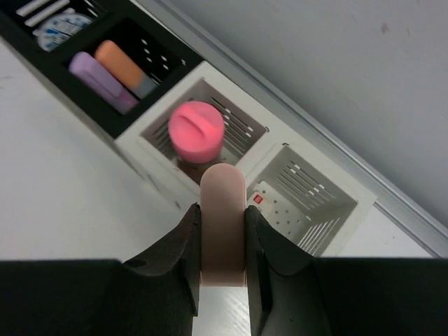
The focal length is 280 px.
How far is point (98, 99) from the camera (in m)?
0.227
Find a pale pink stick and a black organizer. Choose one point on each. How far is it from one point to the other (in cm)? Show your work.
Pale pink stick: pixel (222, 183), depth: about 13.3 cm
Black organizer: pixel (156, 50), depth: about 26.2 cm
Offset in the image plane: about 13.8 cm
Depth offset = 26.2 - 13.3 = 12.9 cm
Straight-line distance = sqrt(offset in the image plane^2 + depth offset^2) = sqrt(13.8^2 + 12.9^2) = 18.9 cm
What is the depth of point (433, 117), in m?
0.300
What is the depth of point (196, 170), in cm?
24.3
